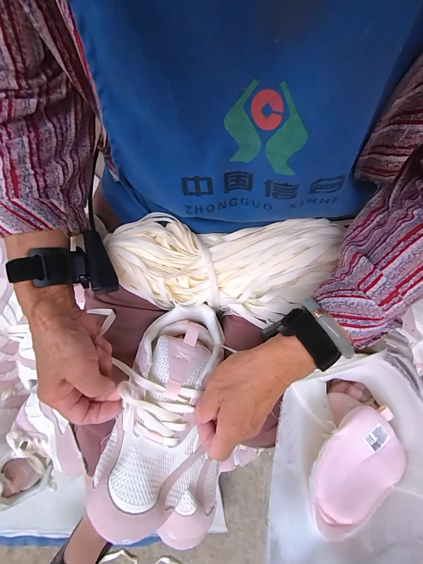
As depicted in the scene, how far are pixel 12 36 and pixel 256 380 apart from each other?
317 mm

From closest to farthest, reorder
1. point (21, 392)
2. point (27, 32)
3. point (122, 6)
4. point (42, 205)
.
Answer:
point (122, 6), point (27, 32), point (42, 205), point (21, 392)

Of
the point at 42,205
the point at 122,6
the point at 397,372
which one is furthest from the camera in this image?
the point at 397,372

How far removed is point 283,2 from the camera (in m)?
0.127

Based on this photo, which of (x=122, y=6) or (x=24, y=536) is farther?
(x=24, y=536)

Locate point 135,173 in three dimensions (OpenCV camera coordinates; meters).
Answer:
(-0.074, -0.106, 0.245)

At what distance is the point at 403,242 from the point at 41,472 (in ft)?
2.420

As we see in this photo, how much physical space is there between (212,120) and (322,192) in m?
0.112

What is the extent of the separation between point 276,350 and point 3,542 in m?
0.850

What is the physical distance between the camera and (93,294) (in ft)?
1.150

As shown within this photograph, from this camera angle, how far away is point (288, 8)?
12.9 cm

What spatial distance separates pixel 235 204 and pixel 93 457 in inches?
17.86

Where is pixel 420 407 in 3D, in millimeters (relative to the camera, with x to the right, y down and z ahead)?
(220, 132, 265)

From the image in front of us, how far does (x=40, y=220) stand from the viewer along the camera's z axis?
0.755 feet

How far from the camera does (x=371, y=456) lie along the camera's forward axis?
275 mm

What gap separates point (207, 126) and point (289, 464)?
0.321 metres

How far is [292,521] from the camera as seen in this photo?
0.229 metres

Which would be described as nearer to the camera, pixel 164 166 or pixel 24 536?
pixel 164 166

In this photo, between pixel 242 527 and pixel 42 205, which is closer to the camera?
pixel 42 205

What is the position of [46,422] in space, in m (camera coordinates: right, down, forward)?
(-0.302, 0.257, 0.461)

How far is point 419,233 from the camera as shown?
0.194 metres

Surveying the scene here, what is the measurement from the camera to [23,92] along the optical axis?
0.211m

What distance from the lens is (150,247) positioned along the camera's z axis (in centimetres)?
30.7
